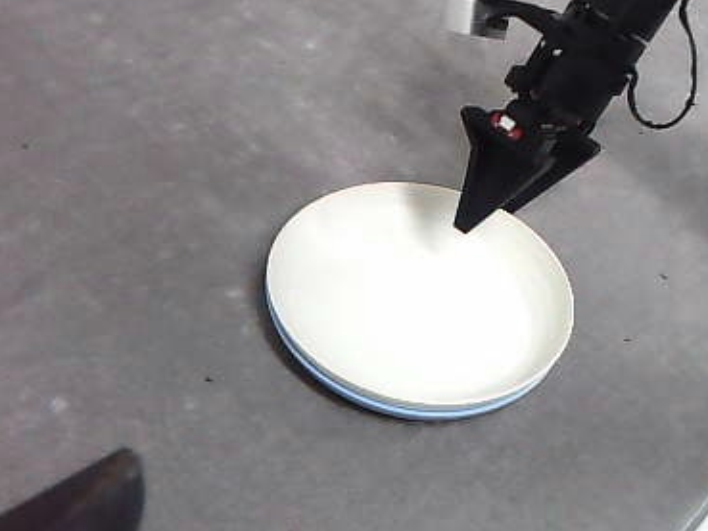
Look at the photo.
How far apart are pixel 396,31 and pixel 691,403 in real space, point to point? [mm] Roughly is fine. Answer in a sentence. The Euclidean distance from pixel 396,31 to pixel 691,403 measures 454 mm.
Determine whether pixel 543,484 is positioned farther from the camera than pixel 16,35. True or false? false
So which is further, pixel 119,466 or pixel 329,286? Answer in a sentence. From the camera's viewpoint, the farther of pixel 119,466 and pixel 329,286 is pixel 329,286.
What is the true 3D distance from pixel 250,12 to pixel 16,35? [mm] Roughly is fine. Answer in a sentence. Going straight from pixel 250,12 to pixel 16,35 covers 195 mm.
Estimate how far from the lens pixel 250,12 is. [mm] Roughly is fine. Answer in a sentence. From where the picture was taken, pixel 250,12 is about 816 mm away.
